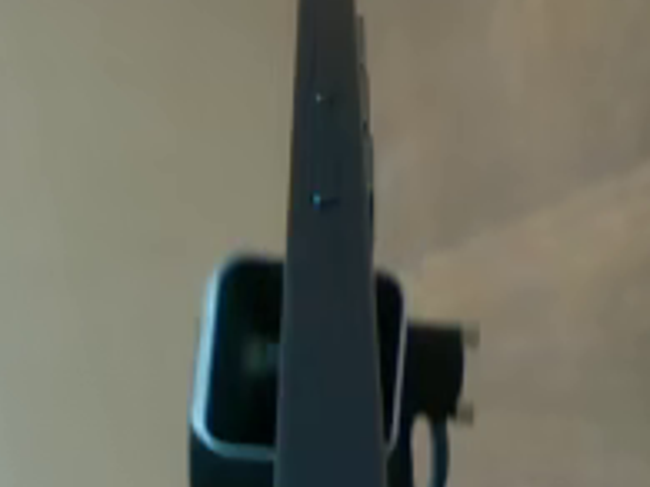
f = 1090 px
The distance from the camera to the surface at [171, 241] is 0.93 m.
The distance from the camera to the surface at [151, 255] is 0.92 m.
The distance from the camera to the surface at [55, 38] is 0.94 m.
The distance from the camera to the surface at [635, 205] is 0.50 m.
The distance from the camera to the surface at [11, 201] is 0.92 m.
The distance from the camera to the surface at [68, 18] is 0.94 m.
